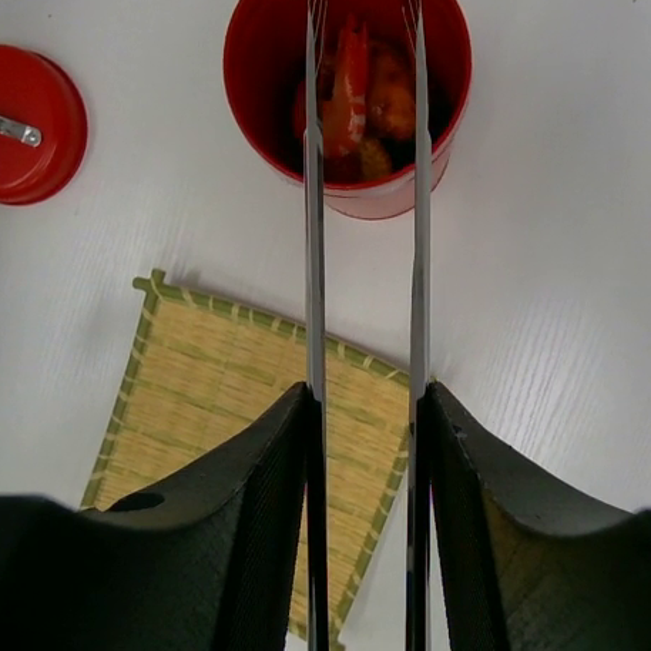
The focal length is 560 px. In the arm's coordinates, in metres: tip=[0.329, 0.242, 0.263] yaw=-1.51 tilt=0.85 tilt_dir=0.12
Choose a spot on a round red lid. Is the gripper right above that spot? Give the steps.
Round red lid: at (4, 113)
Spot straight below the gripper: (395, 333)
Error right in the image ~ -0.265 m
Error up in the image ~ 0.149 m
Image right, in the arm's axes = (cos(yaw), sin(yaw)) = (cos(-1.51), sin(-1.51)) = (0.061, -0.998)
Image up, in the arm's axes = (-sin(yaw), cos(yaw)) = (0.998, 0.061)
Move = error right * image right + error up * image up = -0.265 * (0.061, -0.998) + 0.149 * (0.998, 0.061) = (0.133, 0.274) m
Goal = tip + move = (0.329, 0.242) + (0.133, 0.274) = (0.462, 0.516) m
Distance to move = sqrt(0.133**2 + 0.274**2) = 0.305 m
Lined up (within 0.02 m)? 0.305 >= 0.02, so no
